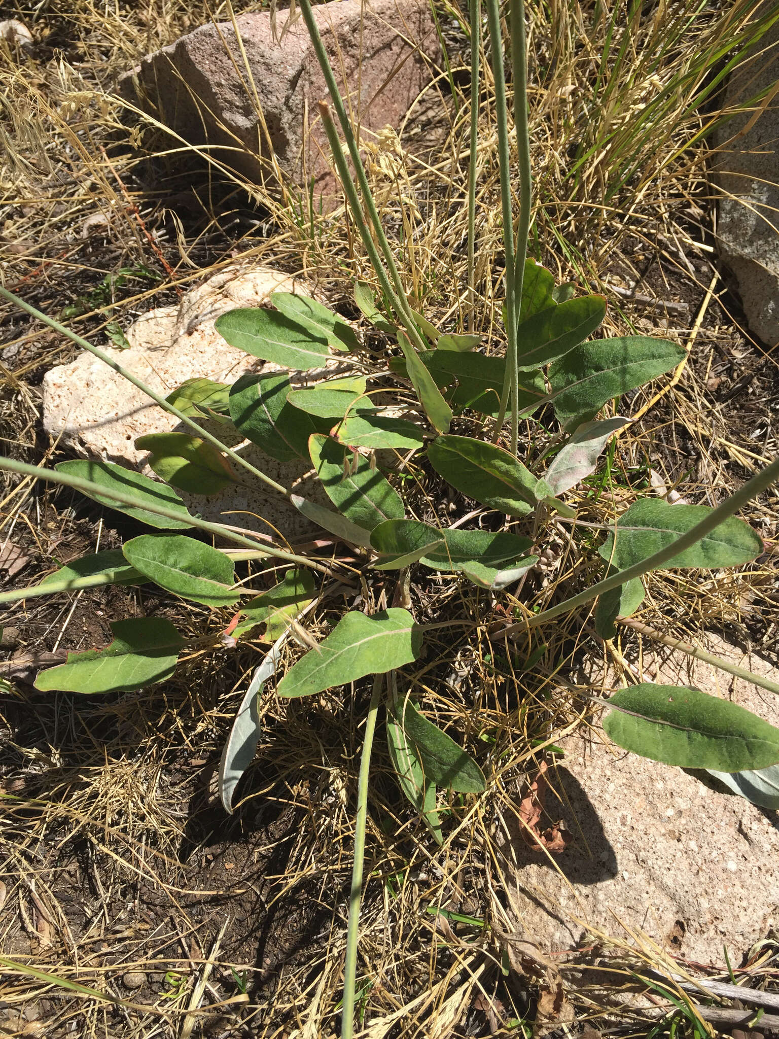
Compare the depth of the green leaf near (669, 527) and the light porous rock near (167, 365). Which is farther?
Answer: light porous rock
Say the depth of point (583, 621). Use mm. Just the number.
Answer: 561
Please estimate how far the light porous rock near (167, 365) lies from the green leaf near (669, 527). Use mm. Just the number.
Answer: 361
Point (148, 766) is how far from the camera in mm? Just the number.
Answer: 588
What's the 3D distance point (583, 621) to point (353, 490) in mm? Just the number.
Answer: 172
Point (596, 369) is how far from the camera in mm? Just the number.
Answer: 521
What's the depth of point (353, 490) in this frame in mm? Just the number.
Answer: 522
